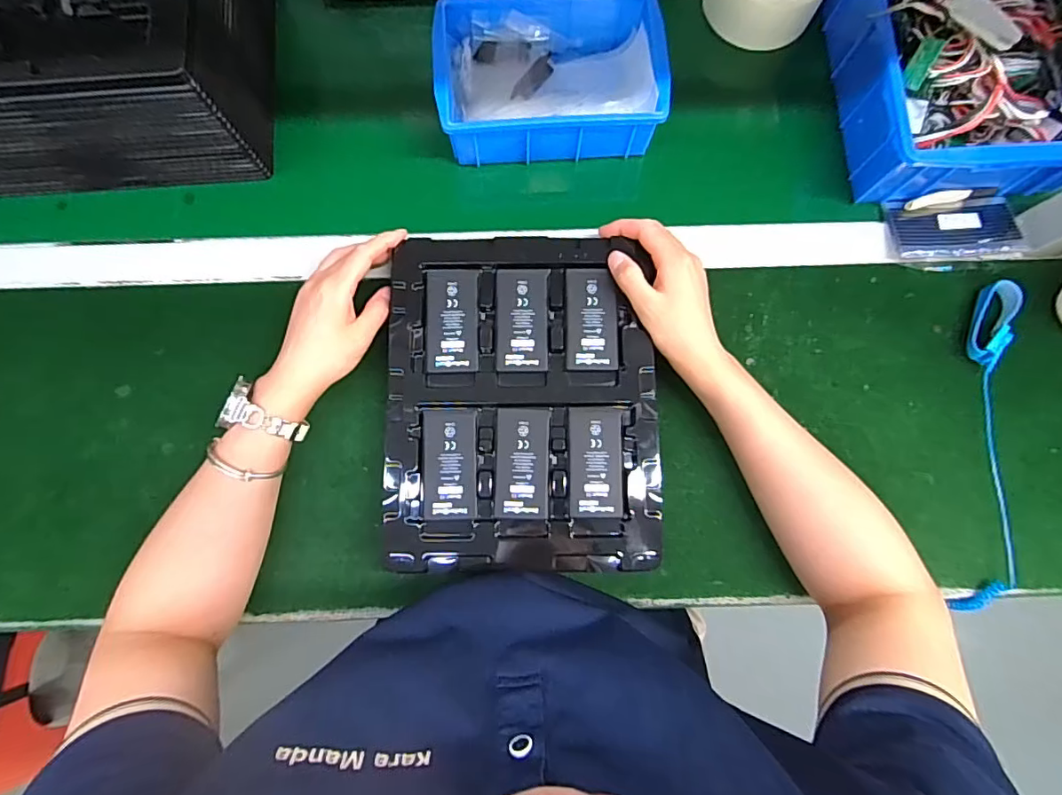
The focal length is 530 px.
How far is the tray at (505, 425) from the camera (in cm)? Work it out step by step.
Opposite edges: (522, 238), (522, 569)
Physical size ≈ 27.2 cm
Size in the image = 569 - 238 = 331 px
Depth = focal length * physical size / size in the image = 530 * 27.2 / 331 = 43.6 cm
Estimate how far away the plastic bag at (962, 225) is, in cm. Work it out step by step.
Opposite edges: (889, 238), (1017, 224)
Physical size ≈ 11.9 cm
Size in the image = sqrt((1017 - 889)^2 + (238 - 224)^2) = 129 px
Depth = focal length * physical size / size in the image = 530 * 11.9 / 129 = 48.9 cm
